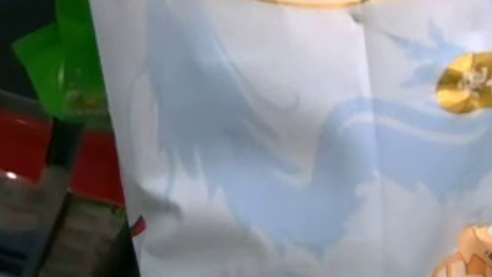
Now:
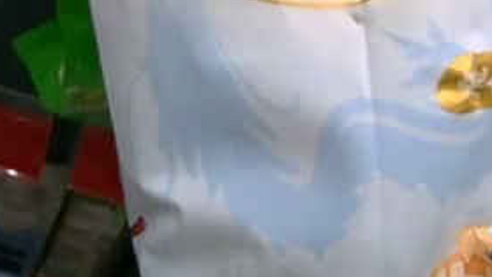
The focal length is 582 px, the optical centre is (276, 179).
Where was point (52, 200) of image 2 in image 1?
[51, 202]
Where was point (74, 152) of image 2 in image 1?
[74, 155]
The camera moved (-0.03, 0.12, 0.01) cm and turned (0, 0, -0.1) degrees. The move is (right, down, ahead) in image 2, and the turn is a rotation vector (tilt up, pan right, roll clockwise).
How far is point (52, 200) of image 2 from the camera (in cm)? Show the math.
Same point in image 1: (51, 202)
Lens distortion: small
Corrected for the turn = (51, 202) rotated by (0, 0, 0.1) degrees = (51, 202)
Shift in y = 202 - 200 = 2 px, too small to triangulate
Estimated depth ~ 69.7 cm
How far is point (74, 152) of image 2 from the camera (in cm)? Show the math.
Same point in image 1: (74, 155)
Lens distortion: small
Corrected for the turn = (74, 155) rotated by (0, 0, 0.1) degrees = (74, 155)
Shift in y = 155 - 152 = 3 px, too small to triangulate
Estimated depth ~ 33.5 cm
